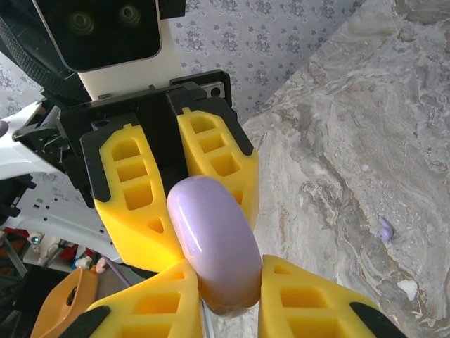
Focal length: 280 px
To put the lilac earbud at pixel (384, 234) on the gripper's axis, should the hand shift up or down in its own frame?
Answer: Down.
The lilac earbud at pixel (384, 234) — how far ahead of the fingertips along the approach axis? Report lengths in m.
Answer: 0.21 meters.
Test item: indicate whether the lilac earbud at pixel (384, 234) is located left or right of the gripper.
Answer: Right.
